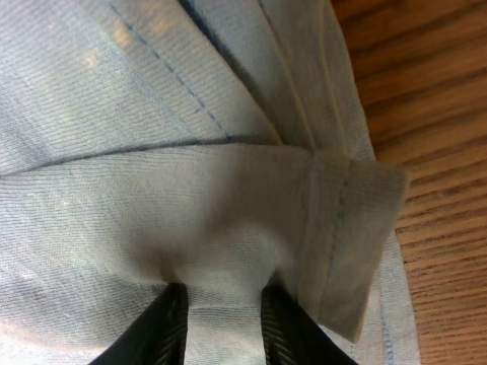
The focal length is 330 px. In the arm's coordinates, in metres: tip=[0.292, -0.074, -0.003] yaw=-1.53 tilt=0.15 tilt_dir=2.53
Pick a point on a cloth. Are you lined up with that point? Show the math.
Cloth: at (137, 151)
Spot straight below the gripper: (222, 301)
Offset right in the picture ≈ -0.019 m
Offset up in the picture ≈ 0.046 m
Picture right, in the arm's axes = (cos(yaw), sin(yaw)) = (cos(-1.53), sin(-1.53)) = (0.041, -0.999)
Picture up, in the arm's axes = (-sin(yaw), cos(yaw)) = (0.999, 0.041)
Move = offset right × picture right + offset up × picture up = -0.019 × (0.041, -0.999) + 0.046 × (0.999, 0.041) = (0.045, 0.021) m
New position = tip + move = (0.292, -0.074) + (0.045, 0.021) = (0.337, -0.053) m
Distance to move = √(0.045² + 0.021²) = 0.050 m
Lined up (within 0.02 m)? 0.050 ≥ 0.02, so no
